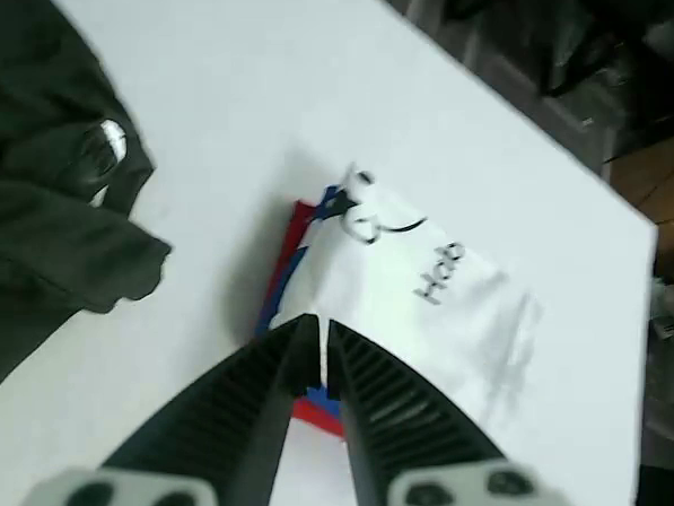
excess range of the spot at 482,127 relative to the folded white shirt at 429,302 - 0.158 m.
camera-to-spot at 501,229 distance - 0.468 m.
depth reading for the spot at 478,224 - 0.455 m.
